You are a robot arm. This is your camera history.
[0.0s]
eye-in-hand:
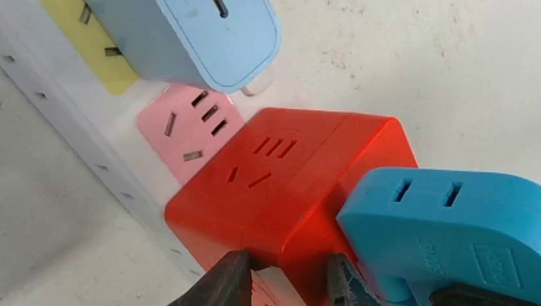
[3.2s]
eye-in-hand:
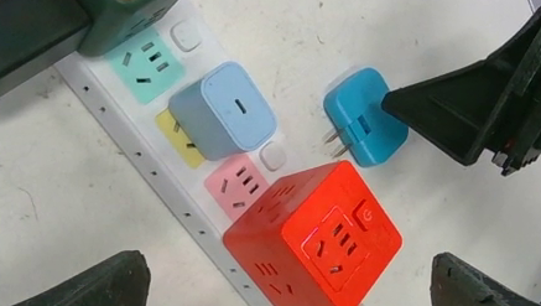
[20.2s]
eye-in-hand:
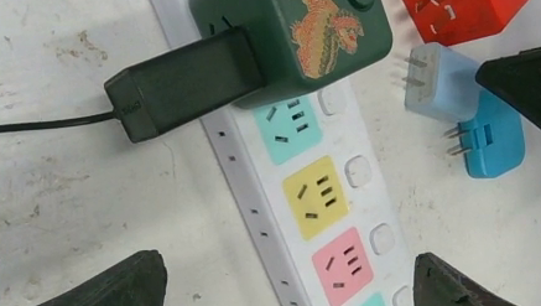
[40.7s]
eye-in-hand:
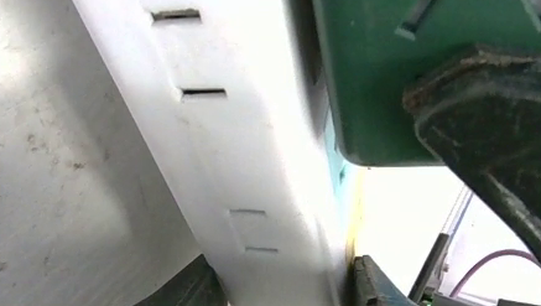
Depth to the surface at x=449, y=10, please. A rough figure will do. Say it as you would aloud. Six centimetres
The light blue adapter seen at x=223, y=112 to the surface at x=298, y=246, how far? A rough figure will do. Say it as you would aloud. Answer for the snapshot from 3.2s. Seven centimetres
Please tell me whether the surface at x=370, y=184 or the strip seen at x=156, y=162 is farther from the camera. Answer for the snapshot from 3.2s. The surface at x=370, y=184
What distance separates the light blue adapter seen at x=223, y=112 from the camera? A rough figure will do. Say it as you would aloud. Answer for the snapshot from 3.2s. Twenty-six centimetres
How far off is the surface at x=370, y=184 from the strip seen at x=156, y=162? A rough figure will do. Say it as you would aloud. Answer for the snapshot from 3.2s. Eighteen centimetres
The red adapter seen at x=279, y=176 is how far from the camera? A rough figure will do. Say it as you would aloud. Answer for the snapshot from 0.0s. Sixteen centimetres
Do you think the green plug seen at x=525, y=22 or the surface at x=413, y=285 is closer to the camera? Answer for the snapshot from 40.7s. The green plug seen at x=525, y=22
